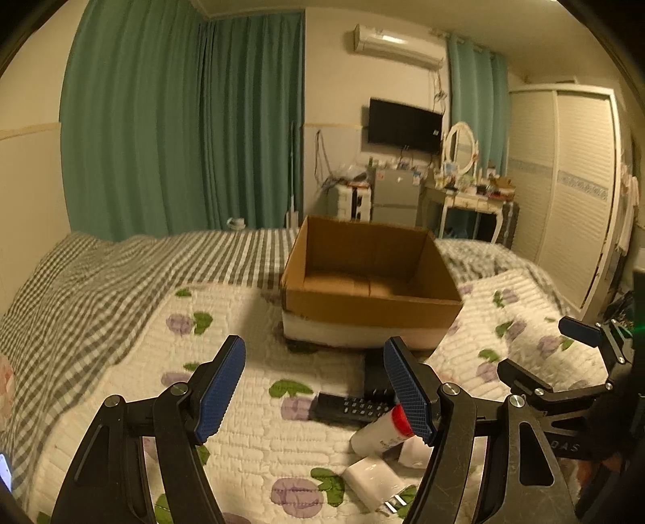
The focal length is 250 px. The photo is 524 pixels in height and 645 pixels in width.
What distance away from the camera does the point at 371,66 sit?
1.604 metres

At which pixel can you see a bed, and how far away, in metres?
(101, 274), 0.374 metres

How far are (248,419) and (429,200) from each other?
7.405 ft

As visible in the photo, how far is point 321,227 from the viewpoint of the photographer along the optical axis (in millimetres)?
408

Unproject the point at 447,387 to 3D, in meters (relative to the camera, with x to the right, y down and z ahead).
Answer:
(0.049, 0.040, 0.074)

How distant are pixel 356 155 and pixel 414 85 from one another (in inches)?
38.26

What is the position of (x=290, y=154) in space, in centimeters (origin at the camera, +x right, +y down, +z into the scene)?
(-19.8, -109.4, 204.9)

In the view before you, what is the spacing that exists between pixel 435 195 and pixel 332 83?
1349 millimetres

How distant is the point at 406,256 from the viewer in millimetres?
424

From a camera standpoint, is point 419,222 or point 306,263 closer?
point 306,263

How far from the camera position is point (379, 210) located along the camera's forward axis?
72.33 inches

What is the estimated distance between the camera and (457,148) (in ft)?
6.103

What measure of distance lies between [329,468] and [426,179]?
235.9 cm

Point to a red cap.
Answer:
(402,421)

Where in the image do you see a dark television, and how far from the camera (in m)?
(405, 126), 1.814 m

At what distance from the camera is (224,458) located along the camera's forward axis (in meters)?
0.174

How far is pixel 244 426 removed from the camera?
0.704ft

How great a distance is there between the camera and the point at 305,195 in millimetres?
2165

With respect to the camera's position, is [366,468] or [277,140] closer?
[366,468]

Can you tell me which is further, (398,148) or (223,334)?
(398,148)
